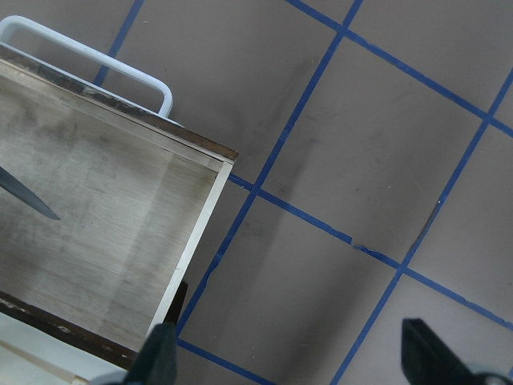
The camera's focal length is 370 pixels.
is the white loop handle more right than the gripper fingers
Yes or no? no
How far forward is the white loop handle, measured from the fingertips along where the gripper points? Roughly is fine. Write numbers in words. nineteen centimetres
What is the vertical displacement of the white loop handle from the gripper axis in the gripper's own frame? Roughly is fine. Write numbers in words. up: nineteen centimetres
